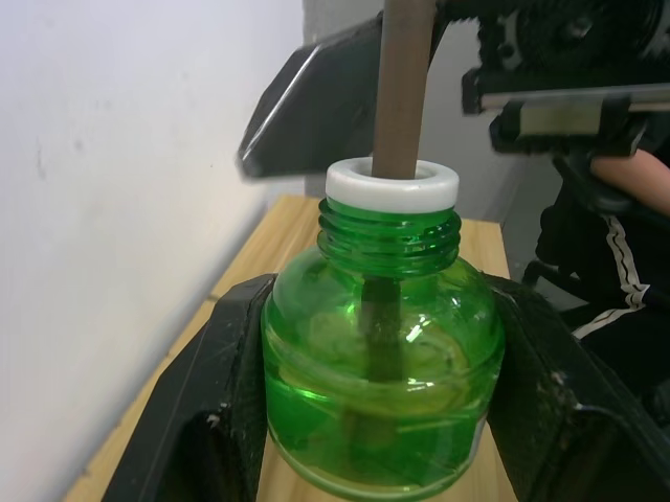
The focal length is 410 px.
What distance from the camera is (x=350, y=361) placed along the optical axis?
6.4 centimetres

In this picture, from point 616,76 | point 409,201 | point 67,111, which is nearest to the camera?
point 409,201

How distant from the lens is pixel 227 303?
7.7 cm

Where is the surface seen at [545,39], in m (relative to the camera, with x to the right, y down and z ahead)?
(0.055, -0.055, 0.105)

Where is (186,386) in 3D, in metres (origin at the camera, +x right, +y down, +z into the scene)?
(-0.021, 0.020, 0.060)

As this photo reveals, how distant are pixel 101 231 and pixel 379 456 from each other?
297 millimetres

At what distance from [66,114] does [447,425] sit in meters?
0.292

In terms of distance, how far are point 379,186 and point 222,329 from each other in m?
0.035

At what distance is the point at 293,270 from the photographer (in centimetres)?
7.6

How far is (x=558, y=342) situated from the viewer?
65 mm

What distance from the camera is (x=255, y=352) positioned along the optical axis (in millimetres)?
71

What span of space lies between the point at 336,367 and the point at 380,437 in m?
0.015

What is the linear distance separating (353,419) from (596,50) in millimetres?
106

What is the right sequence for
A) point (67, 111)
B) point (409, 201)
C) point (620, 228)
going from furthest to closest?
point (620, 228)
point (67, 111)
point (409, 201)

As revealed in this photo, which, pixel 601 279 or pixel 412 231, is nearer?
pixel 412 231

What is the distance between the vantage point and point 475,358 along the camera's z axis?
6.5 centimetres

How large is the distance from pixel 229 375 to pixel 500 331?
0.149 feet

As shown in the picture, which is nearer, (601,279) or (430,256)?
(430,256)

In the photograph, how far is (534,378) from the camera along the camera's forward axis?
0.063m

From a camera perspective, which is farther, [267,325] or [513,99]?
[513,99]

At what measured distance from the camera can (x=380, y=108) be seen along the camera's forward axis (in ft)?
0.214

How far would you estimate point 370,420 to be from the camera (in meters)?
0.066

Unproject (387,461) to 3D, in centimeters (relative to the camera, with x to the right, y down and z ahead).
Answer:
(0.9, 3.6, 6.8)
